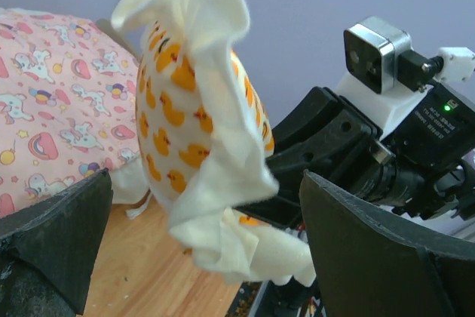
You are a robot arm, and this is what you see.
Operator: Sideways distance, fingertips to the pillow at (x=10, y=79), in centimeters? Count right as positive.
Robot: -24.6
